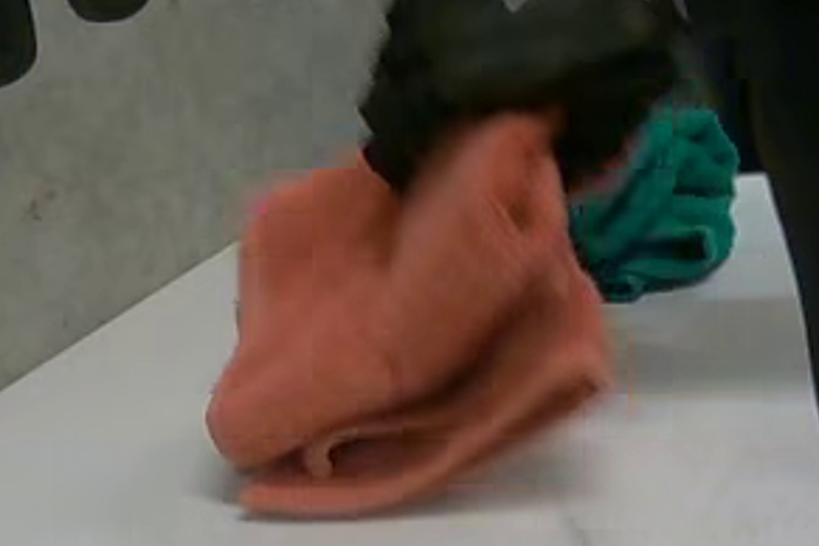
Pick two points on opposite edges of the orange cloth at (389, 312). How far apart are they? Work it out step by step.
True span: about 15.1 cm
Edge pixels: (346, 161), (440, 489)
Span in the image = sqrt((440 - 346)^2 + (489 - 161)^2) = 341 px
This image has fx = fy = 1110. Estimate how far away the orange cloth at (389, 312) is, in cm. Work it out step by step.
Distance = focal length * true span / span in the image = 1110 * 15.1 / 341 = 49.2 cm
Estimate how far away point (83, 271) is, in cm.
86.4
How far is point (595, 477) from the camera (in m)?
0.463
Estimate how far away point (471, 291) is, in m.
0.438
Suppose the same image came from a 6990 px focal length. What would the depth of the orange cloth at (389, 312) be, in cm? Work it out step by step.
Distance = focal length * true span / span in the image = 6990 * 15.1 / 341 = 309.5 cm
